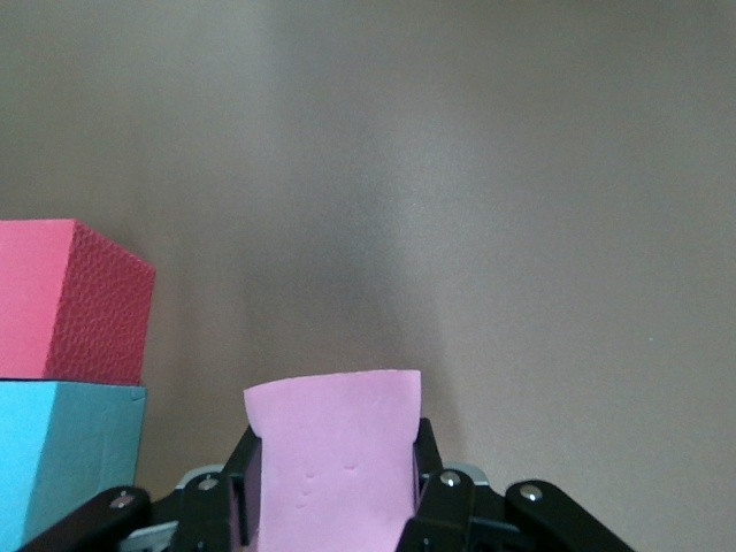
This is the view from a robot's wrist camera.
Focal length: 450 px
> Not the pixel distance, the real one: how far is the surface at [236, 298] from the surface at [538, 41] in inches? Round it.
9
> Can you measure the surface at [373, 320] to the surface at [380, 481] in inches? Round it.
4
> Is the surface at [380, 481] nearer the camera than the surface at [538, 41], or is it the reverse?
surface at [380, 481]
